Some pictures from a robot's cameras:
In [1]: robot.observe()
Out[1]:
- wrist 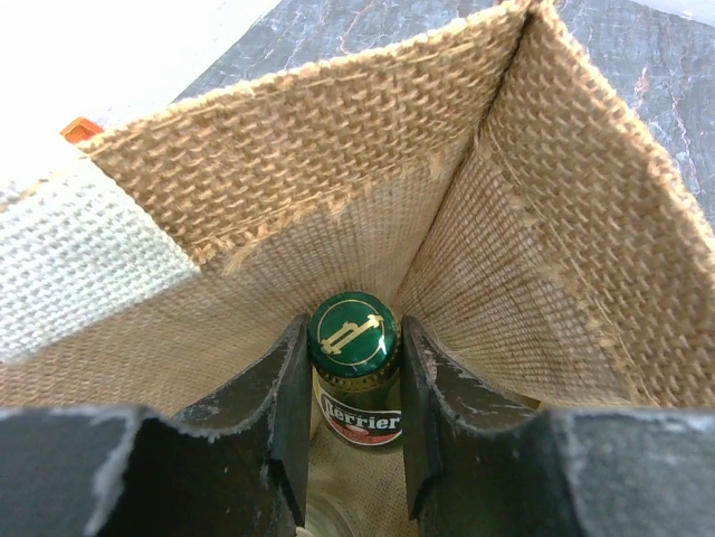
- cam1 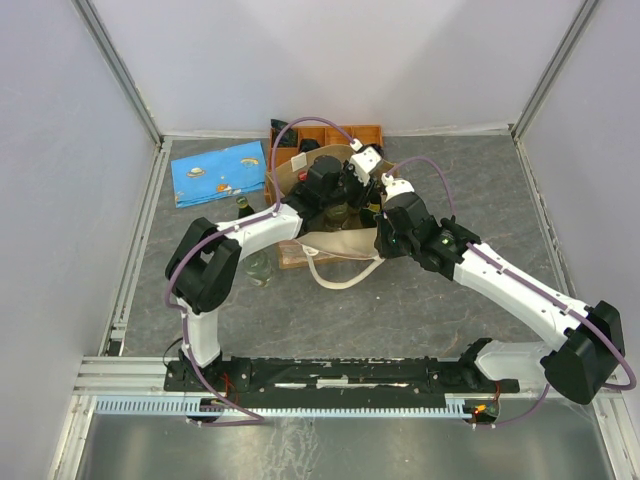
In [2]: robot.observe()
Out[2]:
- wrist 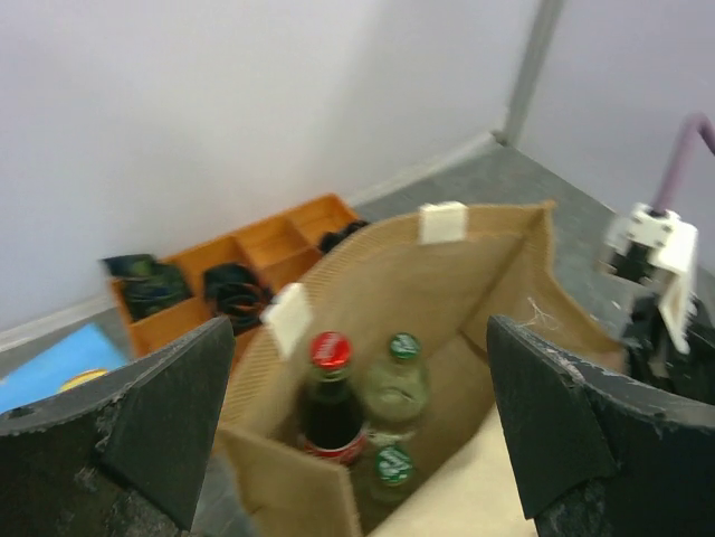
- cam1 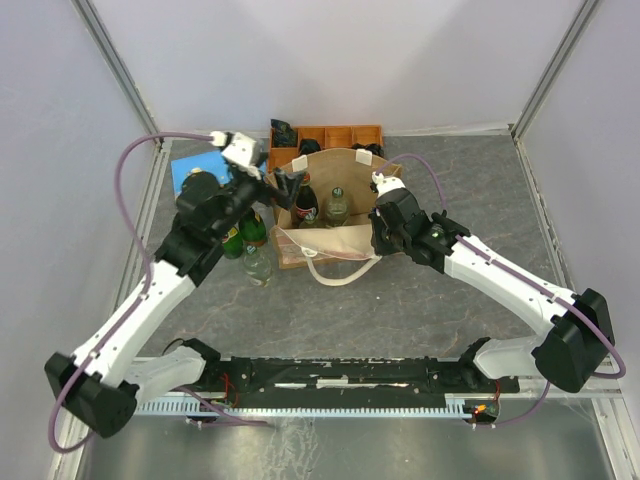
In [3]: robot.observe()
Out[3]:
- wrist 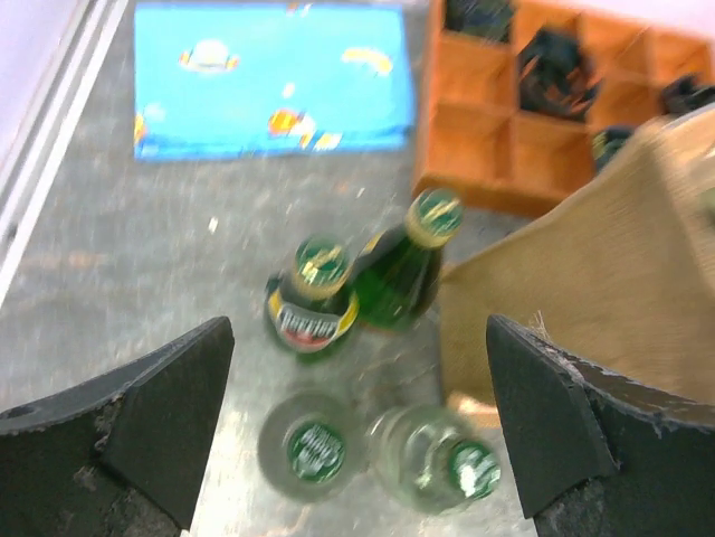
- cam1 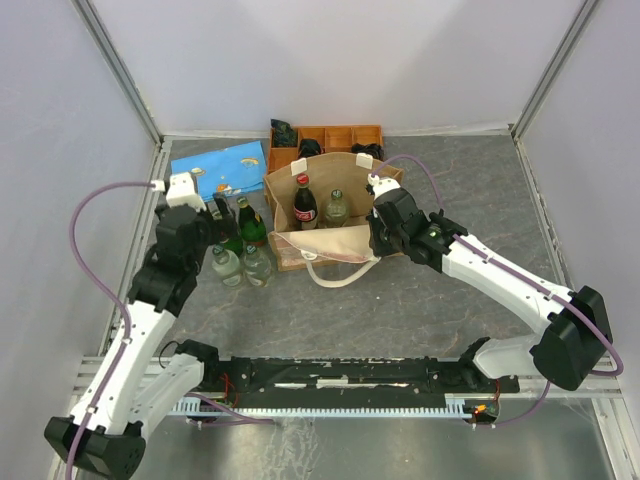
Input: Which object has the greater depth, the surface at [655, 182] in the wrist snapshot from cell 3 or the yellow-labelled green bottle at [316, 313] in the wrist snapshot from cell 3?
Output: The yellow-labelled green bottle at [316, 313] in the wrist snapshot from cell 3
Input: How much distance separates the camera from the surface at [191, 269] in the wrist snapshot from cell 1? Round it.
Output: 8 centimeters
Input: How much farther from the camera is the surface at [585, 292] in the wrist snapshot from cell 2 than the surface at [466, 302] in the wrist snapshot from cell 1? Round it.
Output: 50 centimeters
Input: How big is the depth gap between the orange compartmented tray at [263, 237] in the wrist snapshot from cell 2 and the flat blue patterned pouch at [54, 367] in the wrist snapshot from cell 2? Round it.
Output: 15 centimeters
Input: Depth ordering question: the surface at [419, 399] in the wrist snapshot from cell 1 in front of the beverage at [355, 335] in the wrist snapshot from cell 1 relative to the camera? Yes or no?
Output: Yes
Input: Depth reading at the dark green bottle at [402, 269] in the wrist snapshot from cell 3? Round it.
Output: 27 centimeters
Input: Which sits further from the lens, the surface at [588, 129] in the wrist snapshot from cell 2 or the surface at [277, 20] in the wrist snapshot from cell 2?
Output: The surface at [588, 129] in the wrist snapshot from cell 2
